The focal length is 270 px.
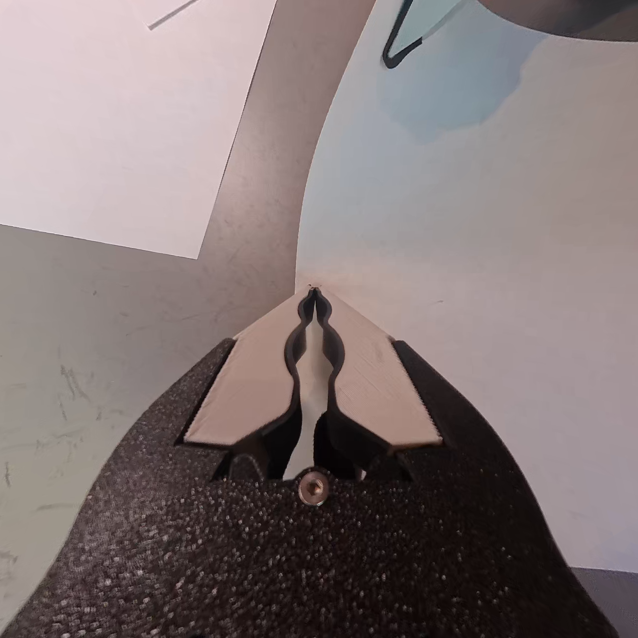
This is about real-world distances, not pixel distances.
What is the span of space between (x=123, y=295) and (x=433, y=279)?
0.186m

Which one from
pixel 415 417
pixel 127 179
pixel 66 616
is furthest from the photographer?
pixel 127 179

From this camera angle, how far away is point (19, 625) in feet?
0.130

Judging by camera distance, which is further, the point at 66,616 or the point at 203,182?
the point at 203,182

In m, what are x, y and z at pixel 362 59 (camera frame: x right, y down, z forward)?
(0.030, -0.176, 0.182)

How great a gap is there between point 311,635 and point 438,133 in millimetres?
219

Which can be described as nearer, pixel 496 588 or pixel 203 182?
pixel 496 588

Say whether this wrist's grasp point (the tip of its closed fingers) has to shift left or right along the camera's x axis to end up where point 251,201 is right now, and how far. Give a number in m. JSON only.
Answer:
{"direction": "left", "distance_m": 0.043}

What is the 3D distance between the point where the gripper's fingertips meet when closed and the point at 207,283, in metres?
0.069

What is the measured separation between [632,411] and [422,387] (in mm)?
132

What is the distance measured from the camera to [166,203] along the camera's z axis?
0.575ft

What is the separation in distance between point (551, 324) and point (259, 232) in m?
0.170

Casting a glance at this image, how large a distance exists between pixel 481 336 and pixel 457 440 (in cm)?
9.5

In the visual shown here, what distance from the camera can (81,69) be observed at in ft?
0.667

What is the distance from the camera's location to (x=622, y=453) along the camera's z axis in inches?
4.95

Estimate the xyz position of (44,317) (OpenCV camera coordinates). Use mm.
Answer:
(-171, -1, 167)

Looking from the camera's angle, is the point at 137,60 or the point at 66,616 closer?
the point at 66,616

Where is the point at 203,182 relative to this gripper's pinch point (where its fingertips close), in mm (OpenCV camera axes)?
(-76, -75, 23)

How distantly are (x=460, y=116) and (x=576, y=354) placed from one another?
6.06 inches

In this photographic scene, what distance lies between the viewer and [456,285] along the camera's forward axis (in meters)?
0.148

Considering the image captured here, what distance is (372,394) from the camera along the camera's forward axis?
0.077 meters

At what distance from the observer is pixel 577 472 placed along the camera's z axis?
0.414 ft

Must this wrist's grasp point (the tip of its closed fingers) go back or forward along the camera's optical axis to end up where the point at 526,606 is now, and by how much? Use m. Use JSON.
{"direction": "back", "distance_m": 0.114}

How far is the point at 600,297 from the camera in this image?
14.0cm

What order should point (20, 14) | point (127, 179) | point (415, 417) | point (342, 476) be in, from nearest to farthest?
point (415, 417), point (342, 476), point (127, 179), point (20, 14)

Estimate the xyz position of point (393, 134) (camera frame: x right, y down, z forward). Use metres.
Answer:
(0.047, -0.117, 0.169)

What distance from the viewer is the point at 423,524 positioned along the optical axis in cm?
4.7
